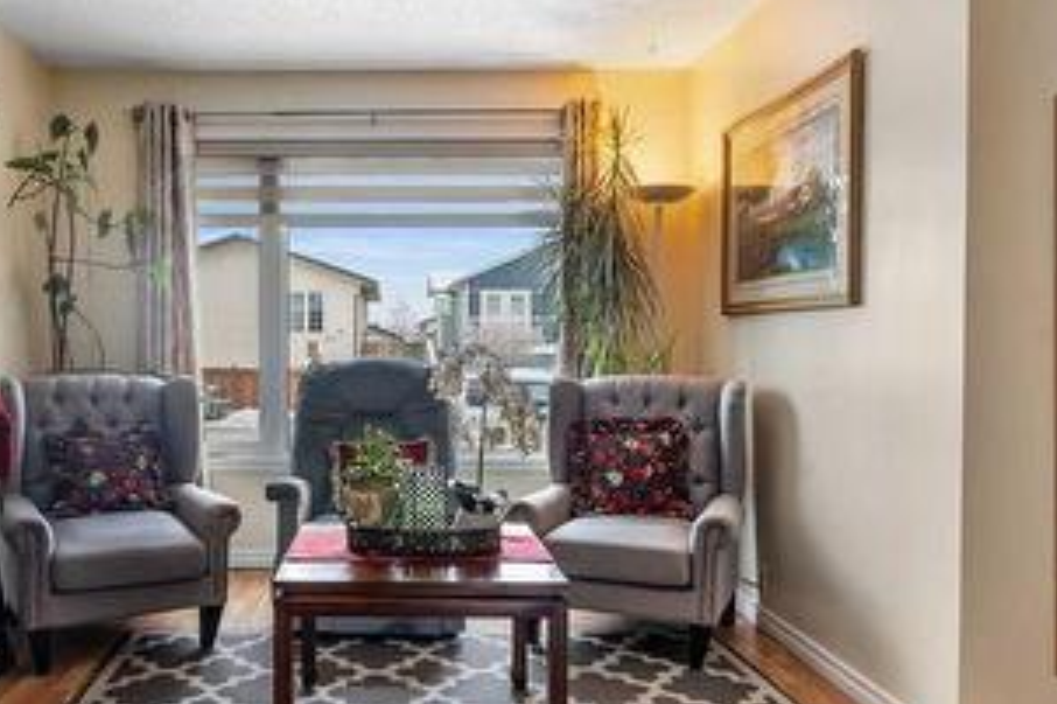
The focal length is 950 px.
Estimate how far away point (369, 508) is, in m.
2.812
